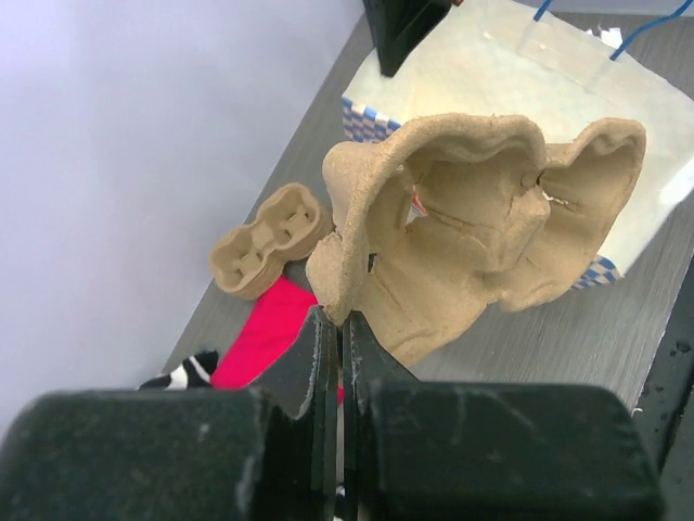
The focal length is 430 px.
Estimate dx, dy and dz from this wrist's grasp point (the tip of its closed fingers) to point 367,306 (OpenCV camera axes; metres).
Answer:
(0.011, 0.000, 0.025)

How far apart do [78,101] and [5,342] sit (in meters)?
0.339

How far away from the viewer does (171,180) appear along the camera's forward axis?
0.696 meters

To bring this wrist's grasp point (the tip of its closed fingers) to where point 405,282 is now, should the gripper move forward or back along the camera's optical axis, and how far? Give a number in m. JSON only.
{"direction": "forward", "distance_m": 0.039}

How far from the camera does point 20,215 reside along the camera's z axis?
53.5 cm

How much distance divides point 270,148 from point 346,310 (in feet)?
2.550

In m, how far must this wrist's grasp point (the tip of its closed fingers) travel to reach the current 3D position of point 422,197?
0.075

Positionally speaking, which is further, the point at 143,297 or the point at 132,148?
the point at 143,297

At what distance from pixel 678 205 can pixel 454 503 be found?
2.273 feet

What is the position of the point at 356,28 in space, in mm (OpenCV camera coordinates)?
(18, -511, 925)

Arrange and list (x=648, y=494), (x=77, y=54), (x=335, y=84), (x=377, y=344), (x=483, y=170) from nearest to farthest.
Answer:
(x=648, y=494) → (x=377, y=344) → (x=483, y=170) → (x=77, y=54) → (x=335, y=84)

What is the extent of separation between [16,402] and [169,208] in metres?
0.359

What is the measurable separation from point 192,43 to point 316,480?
0.727 m

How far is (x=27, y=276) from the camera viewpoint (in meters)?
0.566

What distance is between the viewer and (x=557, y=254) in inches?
8.63

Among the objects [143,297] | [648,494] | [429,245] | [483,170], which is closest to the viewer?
[648,494]

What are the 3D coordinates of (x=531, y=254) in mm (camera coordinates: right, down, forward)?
(96, -4, 221)

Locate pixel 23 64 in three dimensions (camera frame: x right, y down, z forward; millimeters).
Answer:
(-377, -230, 489)

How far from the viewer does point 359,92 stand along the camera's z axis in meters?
0.392

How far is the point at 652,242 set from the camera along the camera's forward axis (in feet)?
1.840

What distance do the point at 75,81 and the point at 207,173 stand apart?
0.244 metres

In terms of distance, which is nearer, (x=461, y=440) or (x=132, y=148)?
(x=461, y=440)

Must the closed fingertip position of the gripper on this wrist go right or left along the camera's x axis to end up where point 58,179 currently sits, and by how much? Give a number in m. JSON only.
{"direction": "left", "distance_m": 0.381}

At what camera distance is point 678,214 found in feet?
1.831

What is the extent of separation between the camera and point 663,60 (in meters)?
0.637

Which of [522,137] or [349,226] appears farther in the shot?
[522,137]

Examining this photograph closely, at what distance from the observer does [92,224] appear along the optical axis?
0.613 meters
